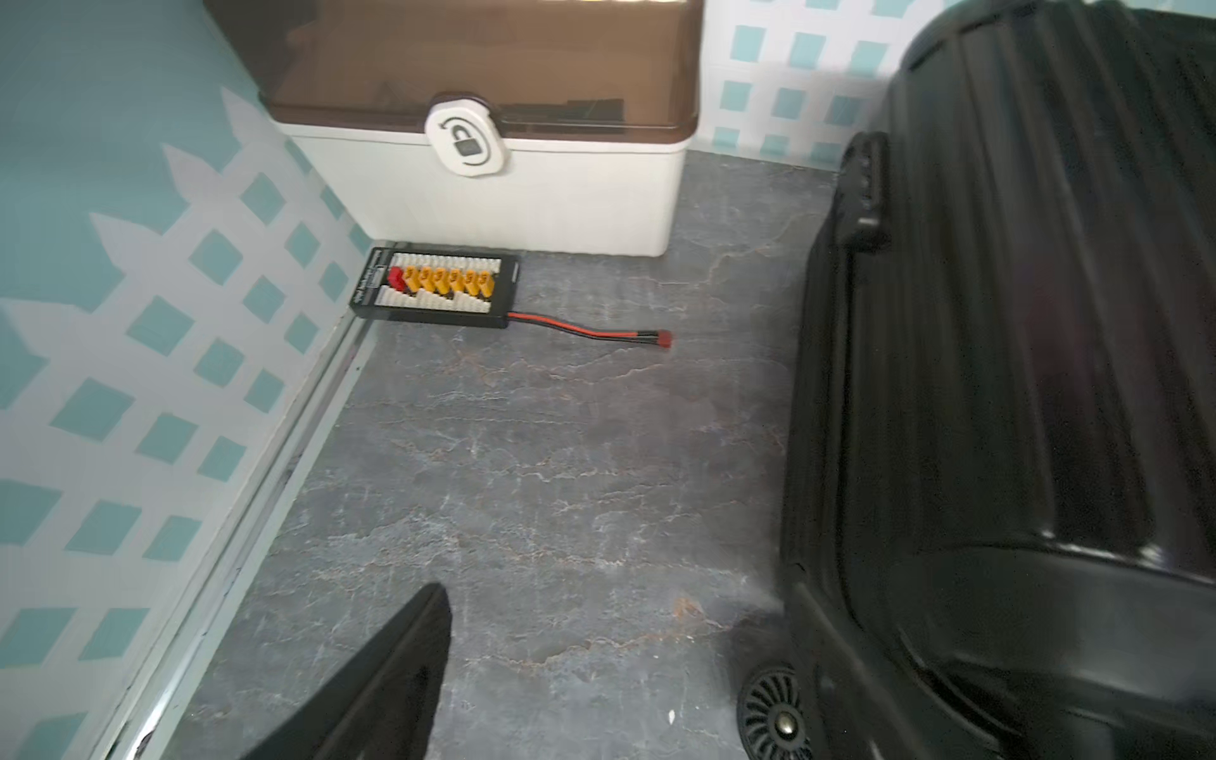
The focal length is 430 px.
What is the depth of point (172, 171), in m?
0.29
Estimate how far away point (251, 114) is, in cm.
32.7
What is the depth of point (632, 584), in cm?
29.8
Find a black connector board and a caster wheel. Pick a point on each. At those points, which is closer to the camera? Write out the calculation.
Black connector board: pixel (449, 286), depth ≈ 39.4 cm
Caster wheel: pixel (774, 734), depth ≈ 23.2 cm
Compare the depths: 23.2 < 39.4
Closer: caster wheel
